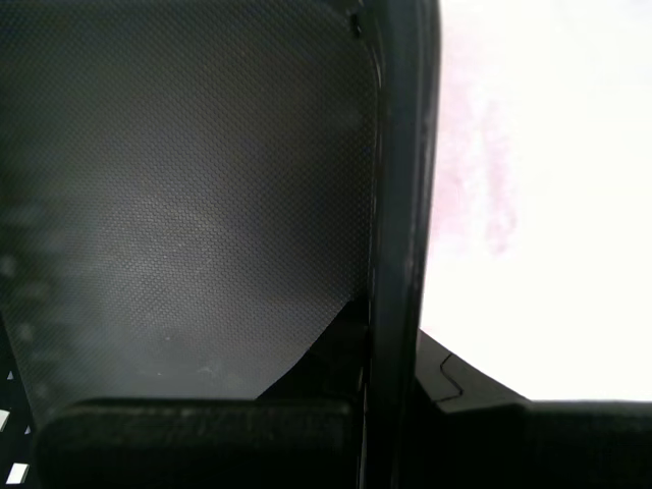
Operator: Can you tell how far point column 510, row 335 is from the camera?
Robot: about 25.9 cm
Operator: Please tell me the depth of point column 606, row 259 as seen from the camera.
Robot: about 24.6 cm
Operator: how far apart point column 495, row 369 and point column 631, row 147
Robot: about 16.3 cm
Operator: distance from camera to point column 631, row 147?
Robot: about 24.0 cm
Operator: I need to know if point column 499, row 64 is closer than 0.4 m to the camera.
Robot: yes
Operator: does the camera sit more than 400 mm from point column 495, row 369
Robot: no
